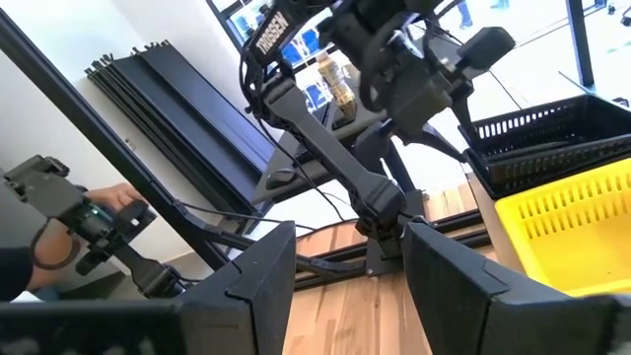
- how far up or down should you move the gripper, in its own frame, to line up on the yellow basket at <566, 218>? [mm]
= down: 87
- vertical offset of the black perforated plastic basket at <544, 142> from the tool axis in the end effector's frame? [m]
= down: 0.046
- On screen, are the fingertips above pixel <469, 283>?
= Yes
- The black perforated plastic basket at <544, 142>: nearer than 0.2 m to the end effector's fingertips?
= No
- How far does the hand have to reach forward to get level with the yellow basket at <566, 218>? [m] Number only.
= 0.175
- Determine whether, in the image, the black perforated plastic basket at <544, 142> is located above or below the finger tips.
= Above
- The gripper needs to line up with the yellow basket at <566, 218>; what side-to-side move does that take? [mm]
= right: 223
